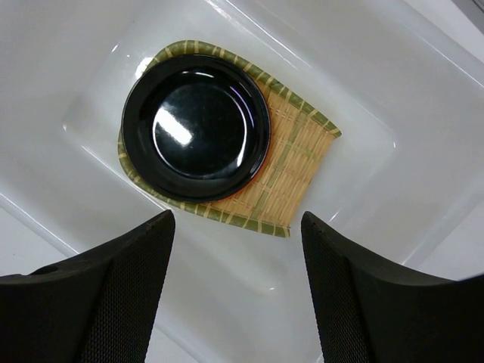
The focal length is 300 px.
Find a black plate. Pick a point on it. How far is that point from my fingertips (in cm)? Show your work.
Where the fingertips would meet: at (237, 217), depth: about 14.9 cm
Black plate: at (197, 122), depth: about 30.8 cm
Ahead = object depth - fingertip depth = 30.8 - 14.9 = 15.9 cm
Right of the fingertips: about -4.7 cm
Down from the fingertips: about -7.7 cm
Straight-line distance = sqrt(ahead^2 + right^2 + down^2) = sqrt(15.9^2 + (-4.7)^2 + (-7.7)^2) = 18.3 cm
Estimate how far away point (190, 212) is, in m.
0.317
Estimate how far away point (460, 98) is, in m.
0.223
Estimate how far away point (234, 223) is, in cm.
31.5
